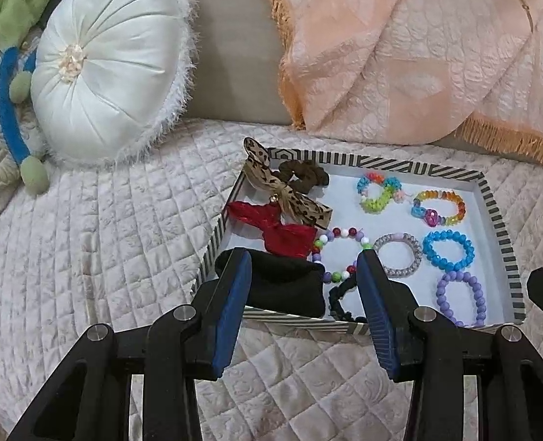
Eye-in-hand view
Say which is more distant from the camera: the surface at (531, 334) or the tray at (494, 209).
The tray at (494, 209), it's more distant.
The quilted bed cover at (77, 238) is how far from the camera? (in inches)
Estimated at 14.4 inches.
Can you tell if the surface at (49, 112) is more than 30 inches away from the camera?
no
Pick the farther one: the black cloth at (287, 287) or the surface at (434, 249).
It's the surface at (434, 249).
closest to cam between the surface at (159, 300) and the surface at (391, 85)?
The surface at (159, 300), it seems.
Compute the depth of the surface at (138, 307) in camera coordinates. (in inches)
The camera is 11.8 inches from the surface at (138, 307).
